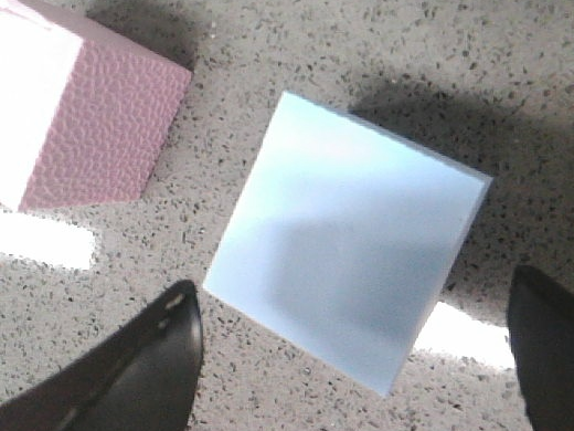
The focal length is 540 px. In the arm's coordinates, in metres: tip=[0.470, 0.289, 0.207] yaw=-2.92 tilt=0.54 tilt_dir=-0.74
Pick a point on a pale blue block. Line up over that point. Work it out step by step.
Pale blue block: pixel (344, 234)
Where the gripper would land: (390, 299)
Offset right in the picture: about -0.011 m
Offset up in the picture: about 0.016 m
Picture right, in the arm's axes = (cos(yaw), sin(yaw)) = (cos(-2.92), sin(-2.92)) = (-0.976, -0.220)
Picture up, in the arm's axes = (-sin(yaw), cos(yaw)) = (0.220, -0.976)
Move = offset right * picture right + offset up * picture up = -0.011 * (-0.976, -0.220) + 0.016 * (0.220, -0.976) = (0.014, -0.013) m
New position = tip + move = (0.470, 0.289) + (0.014, -0.013) = (0.484, 0.276) m
Length of the move = sqrt(0.014^2 + (-0.013)^2) = 0.019 m
Lined up already (within 0.02 m)? 0.019 < 0.02, so yes
